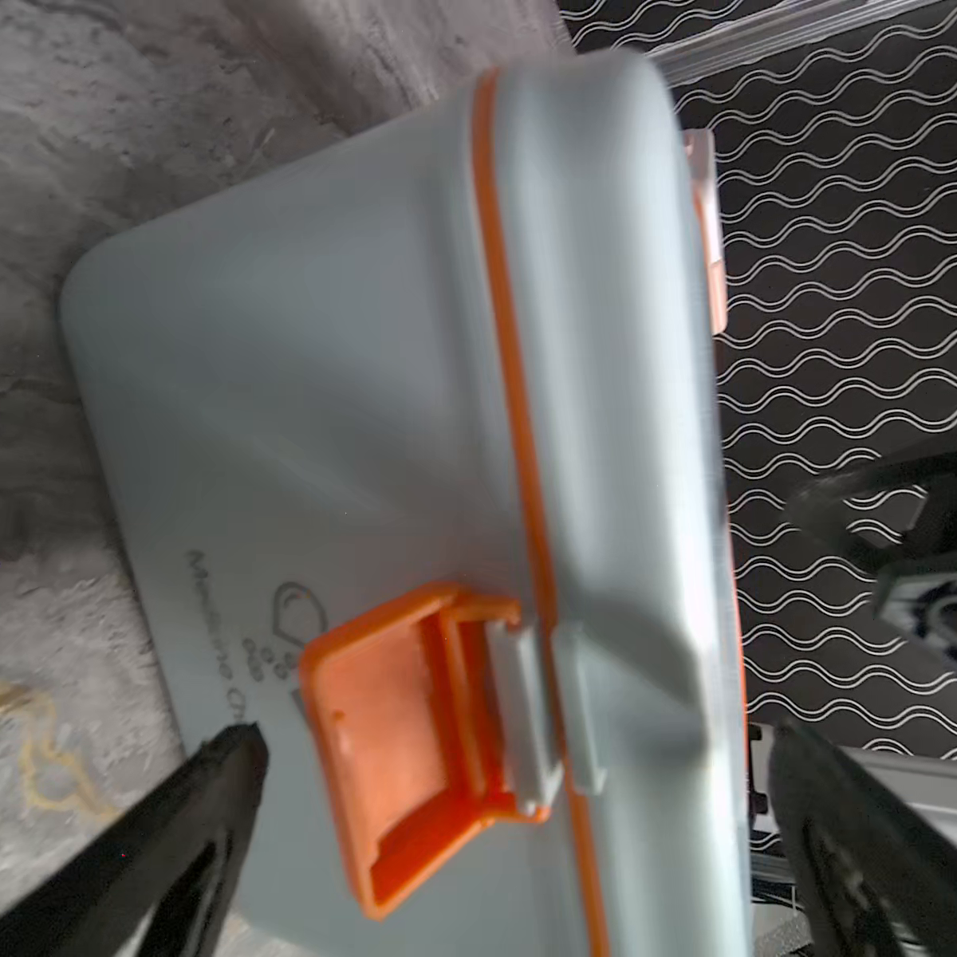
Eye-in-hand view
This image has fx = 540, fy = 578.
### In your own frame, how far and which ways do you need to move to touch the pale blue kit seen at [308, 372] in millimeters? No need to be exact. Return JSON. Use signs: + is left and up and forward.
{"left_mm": 43, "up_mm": 53, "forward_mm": 40}

